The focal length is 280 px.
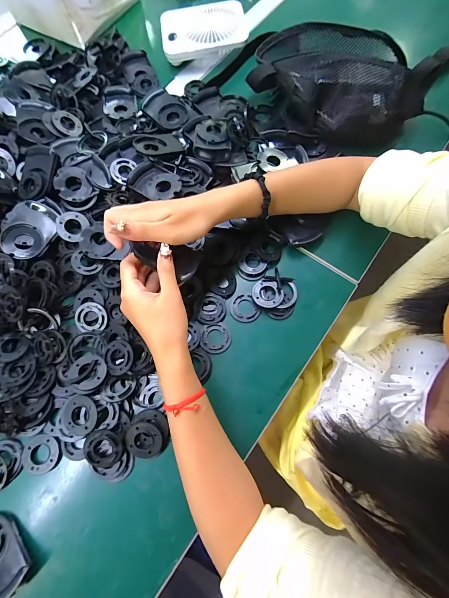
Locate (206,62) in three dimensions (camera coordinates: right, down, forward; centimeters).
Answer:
(-3.5, -46.4, 54.9)

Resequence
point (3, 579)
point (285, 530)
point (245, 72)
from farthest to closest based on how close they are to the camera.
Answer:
point (245, 72) > point (3, 579) > point (285, 530)

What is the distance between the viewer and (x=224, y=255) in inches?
16.06

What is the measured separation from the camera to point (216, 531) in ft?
0.906

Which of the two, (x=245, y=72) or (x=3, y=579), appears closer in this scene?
(x=3, y=579)

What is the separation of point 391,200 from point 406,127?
0.841ft

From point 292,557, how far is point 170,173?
47.6cm

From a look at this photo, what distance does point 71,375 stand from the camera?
1.150ft

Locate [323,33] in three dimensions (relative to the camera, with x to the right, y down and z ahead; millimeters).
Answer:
(158, -423, 446)

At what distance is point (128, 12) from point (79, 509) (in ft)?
3.072

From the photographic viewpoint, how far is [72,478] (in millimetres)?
343

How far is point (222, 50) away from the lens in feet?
1.757

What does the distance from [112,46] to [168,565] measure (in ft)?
2.771

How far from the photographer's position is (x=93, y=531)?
1.061 feet

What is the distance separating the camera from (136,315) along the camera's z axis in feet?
0.966

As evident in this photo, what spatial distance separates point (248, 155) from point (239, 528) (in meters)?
0.502

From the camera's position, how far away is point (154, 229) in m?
0.298

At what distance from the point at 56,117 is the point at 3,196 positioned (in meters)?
0.163

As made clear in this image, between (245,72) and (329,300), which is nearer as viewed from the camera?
(329,300)

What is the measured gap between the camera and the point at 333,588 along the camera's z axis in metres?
0.213

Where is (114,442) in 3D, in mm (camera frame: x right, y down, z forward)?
(-130, 169, 332)

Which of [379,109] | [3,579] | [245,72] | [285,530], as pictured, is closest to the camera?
[285,530]
